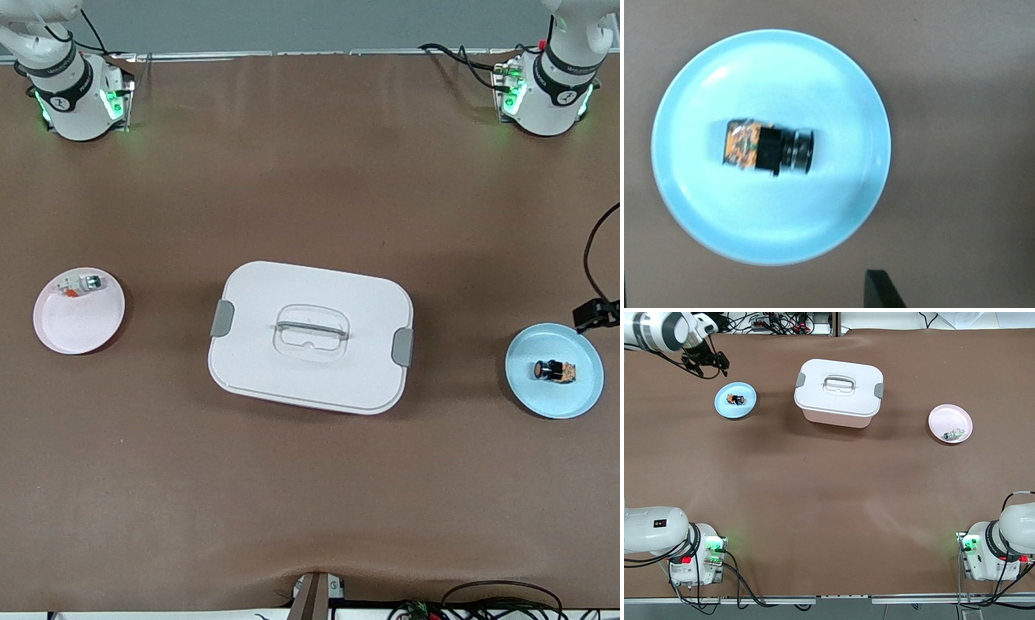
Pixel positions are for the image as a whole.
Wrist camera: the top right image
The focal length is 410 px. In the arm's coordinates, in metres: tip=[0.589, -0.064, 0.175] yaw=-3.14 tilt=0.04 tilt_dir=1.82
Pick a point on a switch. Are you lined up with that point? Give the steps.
Switch: at (765, 147)
Going straight down, the gripper lands at: (755, 187)
Offset right in the image: about 0.009 m
Offset up in the image: about 0.037 m
Image right, in the arm's axes = (cos(yaw), sin(yaw)) = (cos(-3.14), sin(-3.14)) = (-1.000, -0.002)
Image up, in the arm's axes = (-sin(yaw), cos(yaw)) = (0.002, -1.000)
Move = offset right * image right + offset up * image up = 0.009 * (-1.000, -0.002) + 0.037 * (0.002, -1.000) = (-0.009, -0.037) m
Goal = tip + move = (0.589, -0.064) + (-0.009, -0.037) = (0.580, -0.101) m
Length of the move = sqrt((-0.009)^2 + (-0.037)^2) = 0.038 m
Lined up (within 0.02 m)? 0.038 >= 0.02, so no
